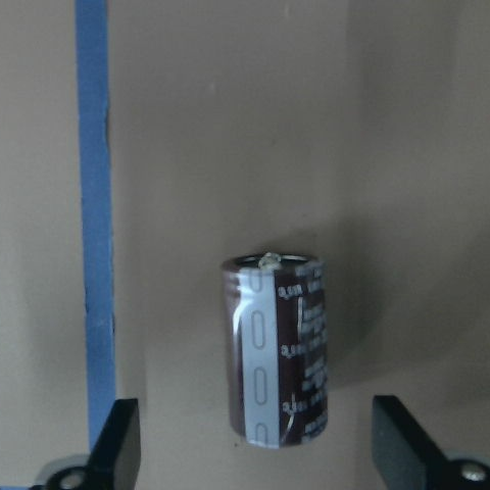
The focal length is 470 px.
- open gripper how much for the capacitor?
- 2.9 centimeters.
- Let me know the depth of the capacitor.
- 12.8 centimeters.
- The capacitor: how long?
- 5.6 centimeters.
